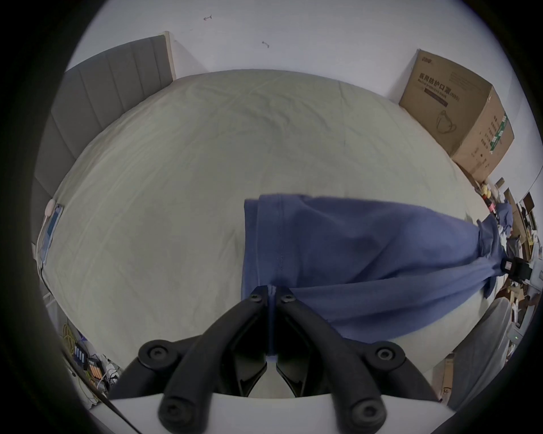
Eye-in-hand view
Prompt: Compute the depth of the point at (231, 337) in camera coordinates. Roughly is fine.
Response: 55 millimetres

Prompt: Camera-to-point at (371, 241) range? Roughly is fine.
Response: 159 millimetres

Prompt: How far does the point at (332, 268) lie from the point of view of this shot? Roughly is fine.
Response: 146 millimetres

Prompt: Depth to the point at (321, 114), please. Roughly is fine.
Response: 321 millimetres

Prompt: How far is the point at (382, 120) from where the picture was taken? Roughly is fine.
Response: 377 millimetres

